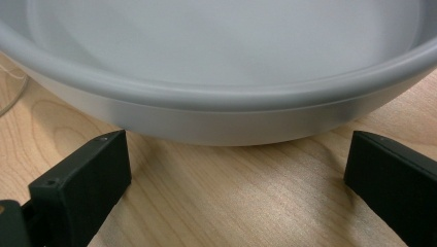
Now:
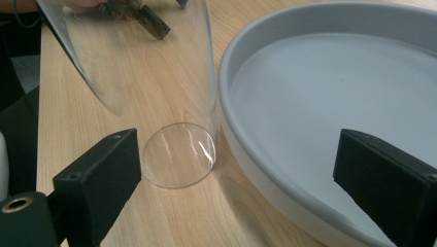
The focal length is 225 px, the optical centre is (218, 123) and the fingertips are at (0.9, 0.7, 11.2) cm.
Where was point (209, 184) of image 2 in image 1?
[16, 117]
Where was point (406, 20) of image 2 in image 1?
out of view
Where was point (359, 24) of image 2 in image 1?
out of view
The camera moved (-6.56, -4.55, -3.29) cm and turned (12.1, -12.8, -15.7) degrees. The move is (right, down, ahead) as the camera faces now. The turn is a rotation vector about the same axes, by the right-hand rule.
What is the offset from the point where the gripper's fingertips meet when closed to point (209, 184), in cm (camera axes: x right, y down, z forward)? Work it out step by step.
Match in image 1: (16, 117)
Lens distortion: small
With the camera's turn undone = (16, 117) rotated by (-12.1, 12.8, 15.7) degrees = (95, 121)
Parallax in x = 95 - 209 = -114 px
Pixels from centre = 95 - 218 = -123 px
Depth = (focal length · move right - pixels from centre · move ahead) / parallax = (225 · (-6.56) - (-123) · (-3.29)) / (-114) = (-1476 - 404.67) / (-114) = -1880.67 / (-114) = 16.5 cm
Right of the camera = (x - centre x) · depth / focal length = (209 - 218) · 16.5 / 225 = -0.7 cm
Down from the camera = (y - centre y) · depth / focal length = (184 - 123) · 16.5 / 225 = 4.5 cm
From the fingertips = (right, down, depth) - fingertips = (-0.7, 4.5, 16.5) - (0.9, 0.7, 11.2) = (-1.6, 3.8, 5.3) cm
Between the fingers? no
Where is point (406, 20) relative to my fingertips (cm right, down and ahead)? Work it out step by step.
Match in image 1: out of view, so can't triangulate
Depth ≈ 22.6 cm
Right of the camera ≈ 19.1 cm
Down from the camera ≈ -10.5 cm
From the fingertips = (right, down, depth) - fingertips = (19.1, -10.5, 22.6) - (0.9, 0.7, 11.2) = (18.2, -11.2, 11.4) cm
Between the fingers? no
